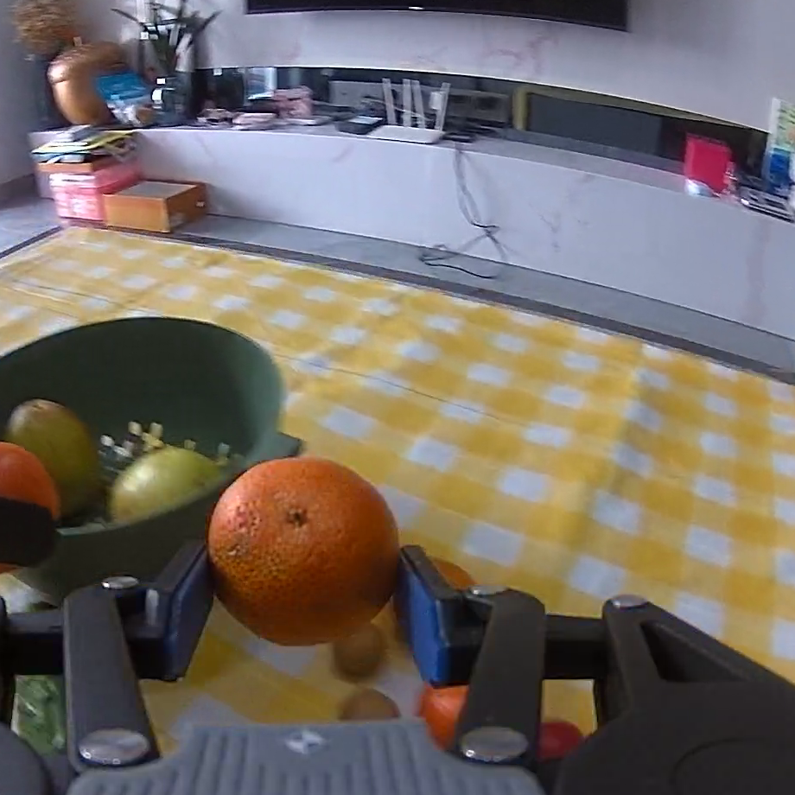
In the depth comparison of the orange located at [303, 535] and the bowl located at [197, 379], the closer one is the orange.
